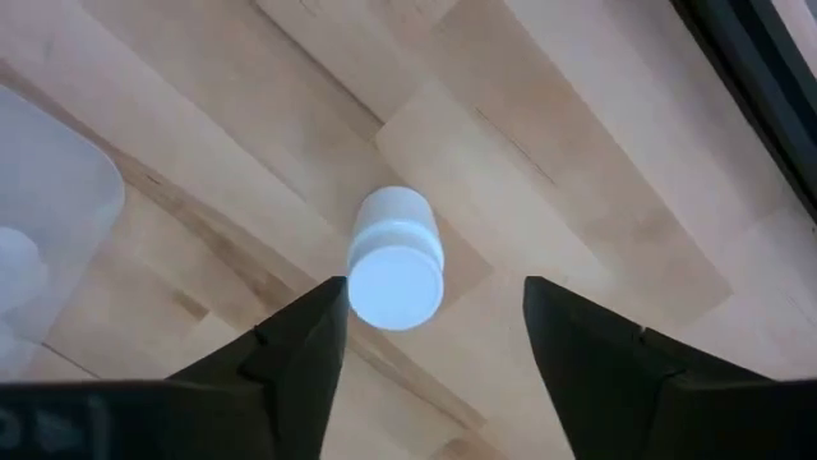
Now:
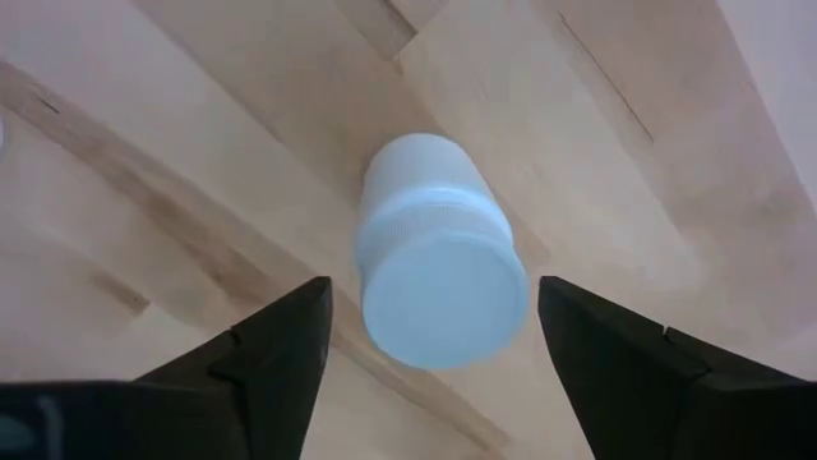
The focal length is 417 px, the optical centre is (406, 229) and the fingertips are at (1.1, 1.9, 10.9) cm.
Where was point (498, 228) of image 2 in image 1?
[427, 244]
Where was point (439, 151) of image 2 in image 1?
[403, 197]
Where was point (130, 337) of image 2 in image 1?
[193, 339]
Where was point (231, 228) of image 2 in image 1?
[267, 256]
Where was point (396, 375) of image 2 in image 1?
[388, 363]
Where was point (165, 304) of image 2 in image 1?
[219, 313]
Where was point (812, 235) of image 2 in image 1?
[687, 248]
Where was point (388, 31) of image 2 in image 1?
[367, 124]
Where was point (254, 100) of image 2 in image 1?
[282, 170]
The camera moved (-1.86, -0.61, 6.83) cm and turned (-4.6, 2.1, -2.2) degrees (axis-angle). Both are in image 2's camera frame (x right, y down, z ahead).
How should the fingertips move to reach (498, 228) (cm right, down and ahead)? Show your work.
Same point in image 1: (427, 244)
Lens distortion: small
Without the rotation = (427, 244) rotated by (4.6, -2.1, 2.2) degrees = (412, 211)
Shift in x = 412 - 498 = -86 px
Pixels from centre = 412 - 406 = 6 px
Depth = (focal length * move right - pixels from centre * move ahead) / shift = (417 * (-1.86) - 6 * 6.83) / (-86) = (-775.62 - 40.98) / (-86) = -816.6 / (-86) = 9.5 cm
Right of the camera = (x - centre x) * depth / focal length = (498 - 406) * 9.5 / 417 = 2.1 cm
Down from the camera = (y - centre y) * depth / focal length = (228 - 229) * 9.5 / 417 = 0.0 cm
Offset = (right, down, depth) - fingertips = (2.1, 0.0, 9.5) - (1.1, 1.9, 10.9) = (1.0, -1.9, -1.4) cm
Between the fingers? no
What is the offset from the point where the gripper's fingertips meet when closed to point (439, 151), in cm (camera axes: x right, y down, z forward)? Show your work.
Same point in image 1: (403, 197)
Lens distortion: small
Without the rotation = (403, 197) rotated by (4.6, -2.1, 2.2) degrees = (389, 163)
Shift in x = 389 - 439 = -50 px
Pixels from centre = 389 - 406 = -17 px
Depth = (focal length * move right - pixels from centre * move ahead) / shift = (417 * (-1.86) - (-17) * 6.83) / (-50) = (-775.62 - (-116.11)) / (-50) = -659.51 / (-50) = 13.2 cm
Right of the camera = (x - centre x) * depth / focal length = (439 - 406) * 13.2 / 417 = 1.0 cm
Down from the camera = (y - centre y) * depth / focal length = (151 - 229) * 13.2 / 417 = -2.5 cm
Offset = (right, down, depth) - fingertips = (1.0, -2.5, 13.2) - (1.1, 1.9, 10.9) = (-0.1, -4.4, 2.3) cm
Between the fingers? no
